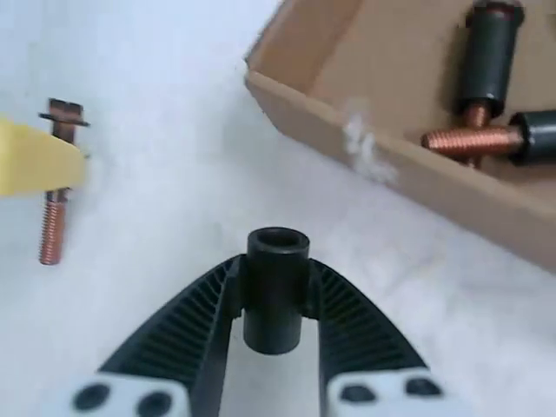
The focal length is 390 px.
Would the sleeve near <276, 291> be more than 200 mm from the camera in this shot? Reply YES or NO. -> NO
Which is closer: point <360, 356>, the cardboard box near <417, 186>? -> point <360, 356>
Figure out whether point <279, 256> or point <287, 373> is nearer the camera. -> point <279, 256>
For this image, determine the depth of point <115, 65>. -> roughly 216 mm
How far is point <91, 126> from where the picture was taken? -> roughly 208 mm
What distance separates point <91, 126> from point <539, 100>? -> roughly 209 mm
